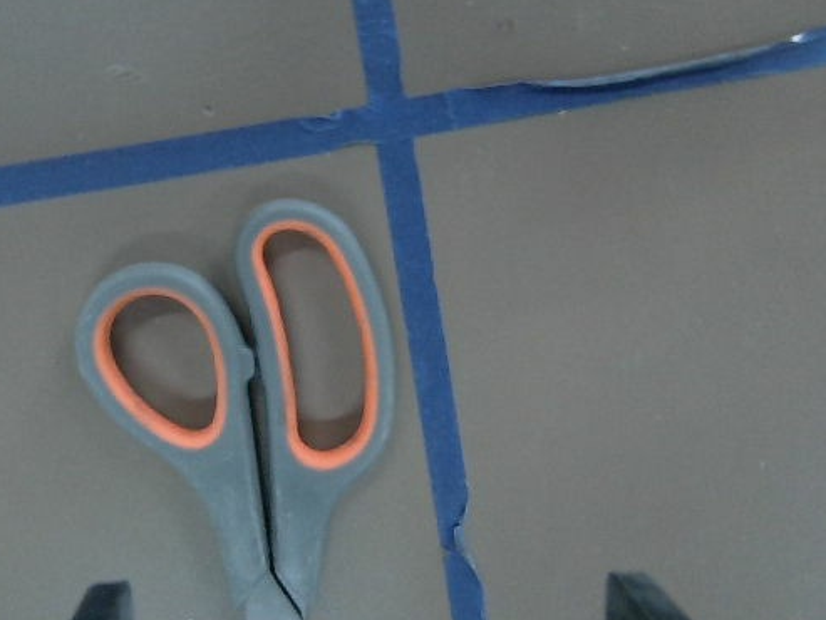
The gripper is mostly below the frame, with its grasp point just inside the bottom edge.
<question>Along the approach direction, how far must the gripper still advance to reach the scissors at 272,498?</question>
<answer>4.9 centimetres</answer>
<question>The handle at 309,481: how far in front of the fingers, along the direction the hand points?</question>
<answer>4.8 centimetres</answer>
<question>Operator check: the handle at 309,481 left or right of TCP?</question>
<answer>Left</answer>
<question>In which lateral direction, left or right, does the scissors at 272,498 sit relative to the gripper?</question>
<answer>Left</answer>
